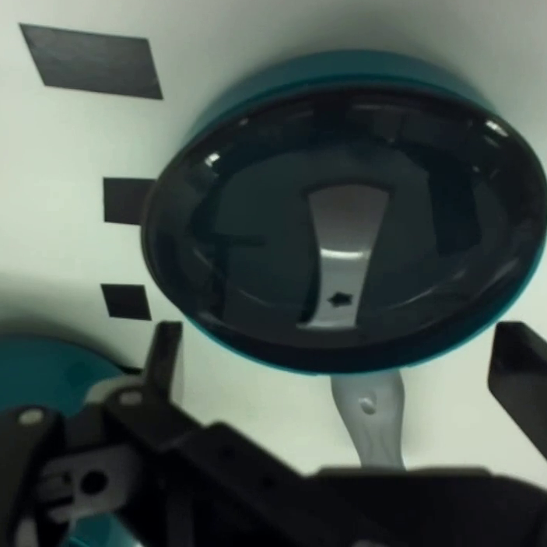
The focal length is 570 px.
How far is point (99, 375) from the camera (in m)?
0.24
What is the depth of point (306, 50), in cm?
15.8
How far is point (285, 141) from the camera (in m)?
0.15
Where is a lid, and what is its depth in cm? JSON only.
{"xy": [343, 226], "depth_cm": 16.6}
